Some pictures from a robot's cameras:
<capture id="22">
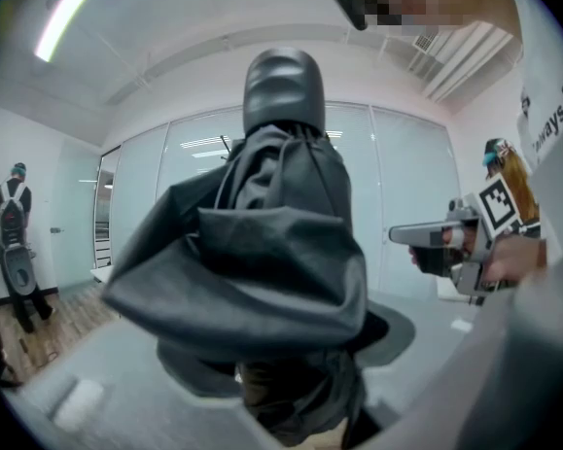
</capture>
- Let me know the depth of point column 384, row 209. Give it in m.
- 1.35m
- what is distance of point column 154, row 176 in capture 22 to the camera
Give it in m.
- 1.57m
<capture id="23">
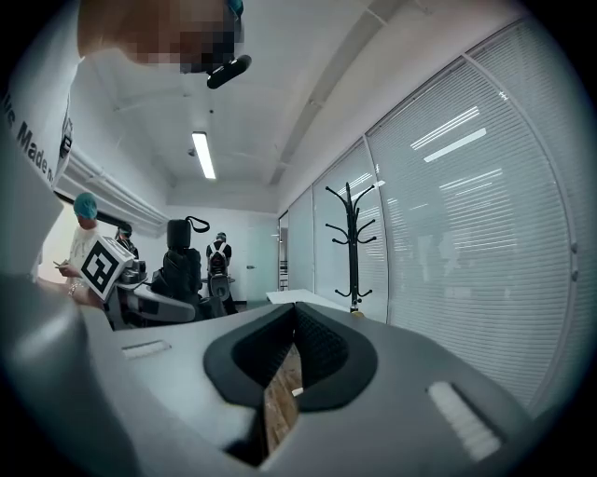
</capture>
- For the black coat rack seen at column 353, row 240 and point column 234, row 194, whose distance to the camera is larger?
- point column 234, row 194
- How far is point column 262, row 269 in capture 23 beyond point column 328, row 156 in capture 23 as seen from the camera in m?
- 2.14m
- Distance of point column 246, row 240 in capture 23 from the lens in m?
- 4.27m
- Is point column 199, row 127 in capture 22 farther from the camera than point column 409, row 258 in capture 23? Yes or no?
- yes
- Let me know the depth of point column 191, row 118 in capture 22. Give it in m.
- 1.52m
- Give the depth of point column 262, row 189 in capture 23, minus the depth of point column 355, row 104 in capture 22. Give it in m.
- 3.41m
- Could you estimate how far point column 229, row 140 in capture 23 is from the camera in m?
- 2.76m
